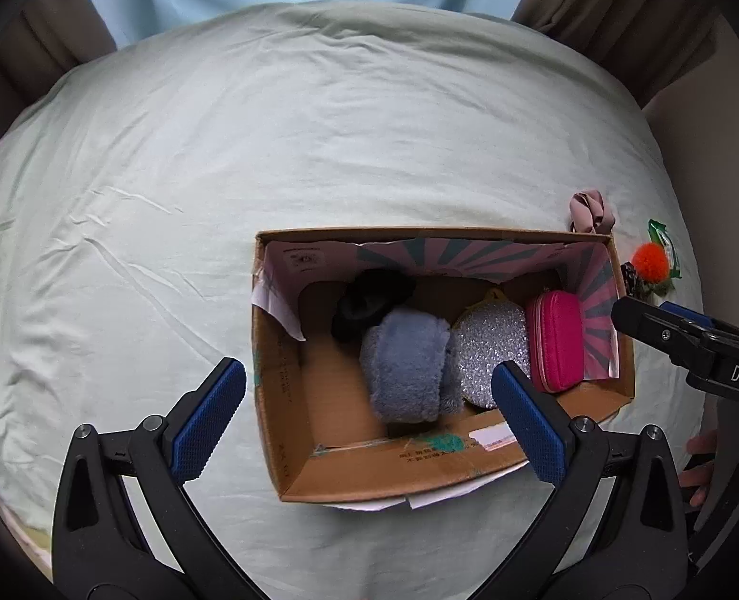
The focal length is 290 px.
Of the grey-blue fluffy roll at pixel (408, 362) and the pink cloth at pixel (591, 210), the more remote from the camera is the pink cloth.
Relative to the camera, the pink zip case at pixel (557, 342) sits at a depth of 9 inches.
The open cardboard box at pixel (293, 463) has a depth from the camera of 7 inches.
